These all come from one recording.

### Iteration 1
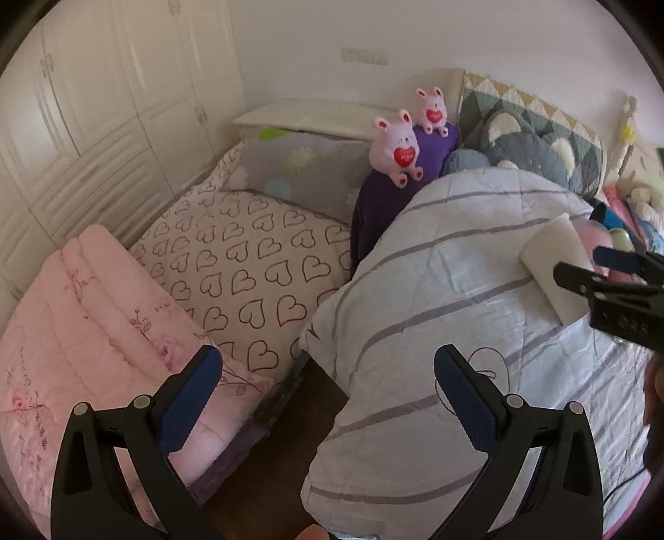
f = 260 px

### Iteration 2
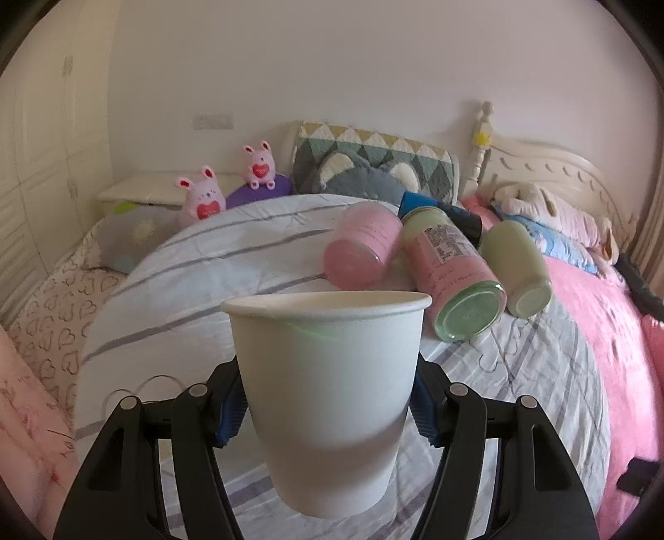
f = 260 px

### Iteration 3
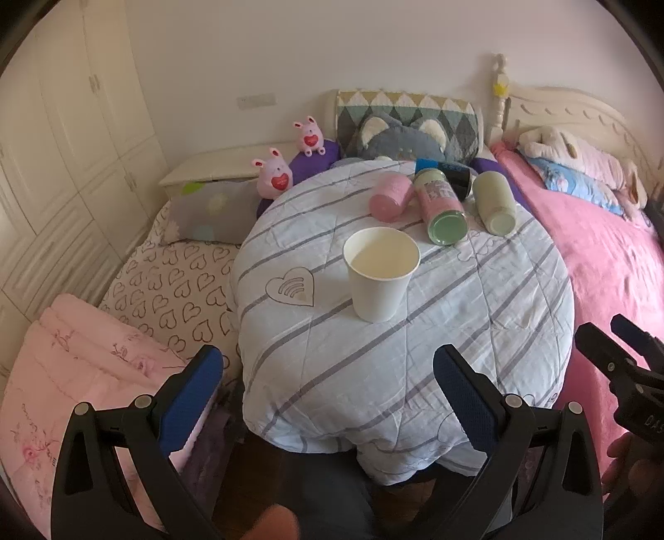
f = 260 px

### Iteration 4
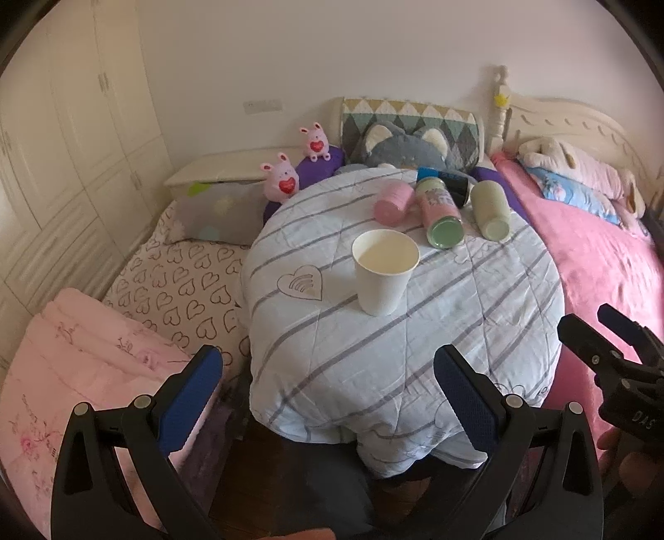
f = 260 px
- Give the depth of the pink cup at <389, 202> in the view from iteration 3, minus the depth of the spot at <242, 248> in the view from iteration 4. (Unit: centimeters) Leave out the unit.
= -70.6
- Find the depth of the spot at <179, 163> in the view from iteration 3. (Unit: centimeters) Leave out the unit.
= 161.4
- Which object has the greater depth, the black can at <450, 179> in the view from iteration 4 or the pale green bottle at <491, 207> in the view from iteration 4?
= black can
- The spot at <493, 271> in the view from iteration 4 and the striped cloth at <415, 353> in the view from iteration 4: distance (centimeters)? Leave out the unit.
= 20.1
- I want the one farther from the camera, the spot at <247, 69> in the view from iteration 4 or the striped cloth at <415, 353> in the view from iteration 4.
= spot at <247, 69> in the view from iteration 4
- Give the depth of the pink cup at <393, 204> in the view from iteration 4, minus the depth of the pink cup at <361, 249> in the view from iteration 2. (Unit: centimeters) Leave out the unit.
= 19.9
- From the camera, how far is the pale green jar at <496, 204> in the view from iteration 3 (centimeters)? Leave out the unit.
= 33.5
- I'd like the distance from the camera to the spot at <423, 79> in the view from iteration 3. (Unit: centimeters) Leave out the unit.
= 91.4
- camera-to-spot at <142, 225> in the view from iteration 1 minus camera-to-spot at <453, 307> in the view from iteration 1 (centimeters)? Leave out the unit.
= 107.9
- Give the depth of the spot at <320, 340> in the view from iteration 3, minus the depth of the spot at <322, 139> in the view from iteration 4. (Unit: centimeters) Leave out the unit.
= -69.2
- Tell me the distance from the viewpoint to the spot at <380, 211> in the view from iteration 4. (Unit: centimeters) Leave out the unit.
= 42.1
